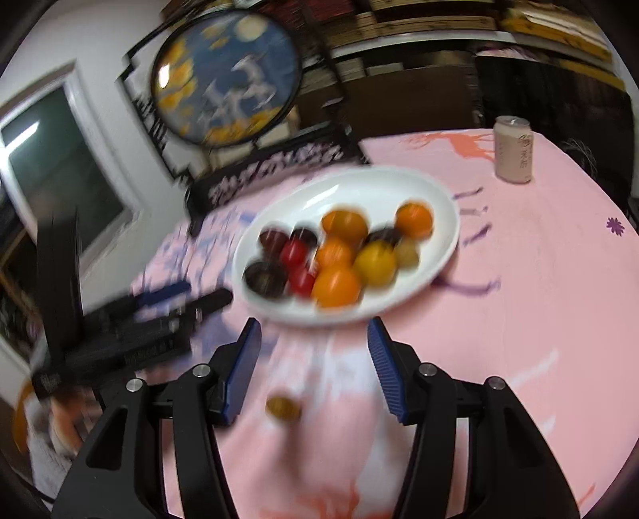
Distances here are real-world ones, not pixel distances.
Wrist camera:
### What's the as-the-crow-flies distance from pixel (125,192) to pixel (299,111)?
Around 103.6 cm, point to point.

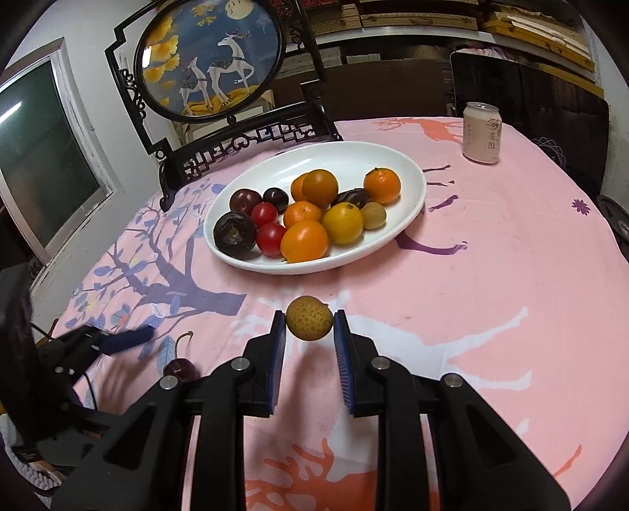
### What's the as-the-crow-flies distance from pixel (235,202) to pixel (249,197)?
Around 1.8 cm, point to point.

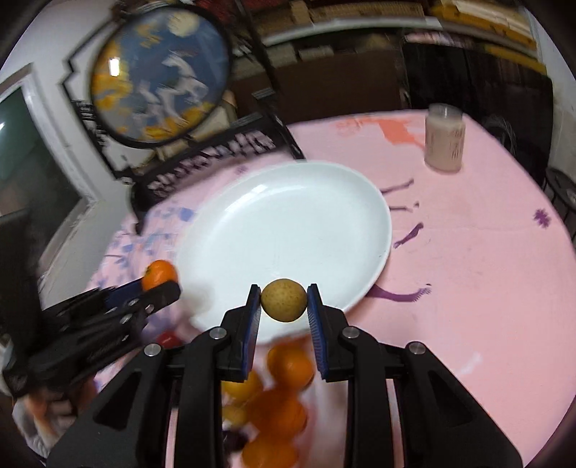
### What's the as-the-crow-flies distance from pixel (280,141) to pixel (367,244)?
Around 31.0 cm, point to point.

